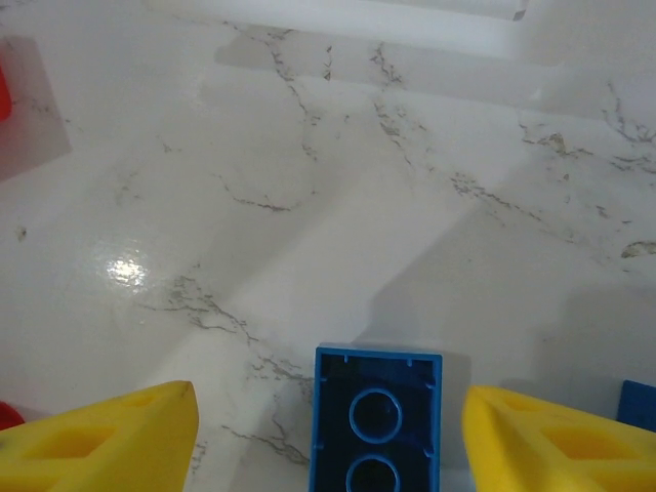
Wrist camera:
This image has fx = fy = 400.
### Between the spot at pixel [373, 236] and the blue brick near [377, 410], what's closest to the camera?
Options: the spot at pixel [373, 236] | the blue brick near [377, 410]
the blue brick near [377, 410]

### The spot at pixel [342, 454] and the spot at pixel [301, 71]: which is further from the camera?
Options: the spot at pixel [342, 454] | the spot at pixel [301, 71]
the spot at pixel [301, 71]

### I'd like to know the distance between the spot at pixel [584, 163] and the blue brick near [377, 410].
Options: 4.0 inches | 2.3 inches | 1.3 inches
4.0 inches

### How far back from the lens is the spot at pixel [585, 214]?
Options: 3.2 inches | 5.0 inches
5.0 inches

